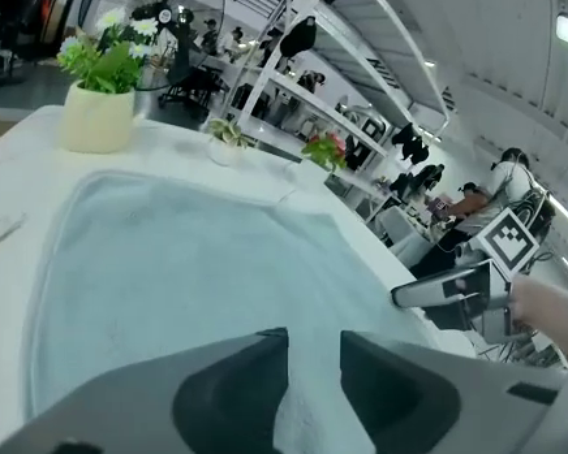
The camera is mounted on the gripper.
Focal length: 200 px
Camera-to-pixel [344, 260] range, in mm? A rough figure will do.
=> 289 mm
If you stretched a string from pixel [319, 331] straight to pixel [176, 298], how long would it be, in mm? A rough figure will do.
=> 125 mm
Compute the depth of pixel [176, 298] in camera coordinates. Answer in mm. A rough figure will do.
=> 133 mm
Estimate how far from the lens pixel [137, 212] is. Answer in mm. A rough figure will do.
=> 175 mm
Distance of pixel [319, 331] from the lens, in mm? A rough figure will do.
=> 166 mm
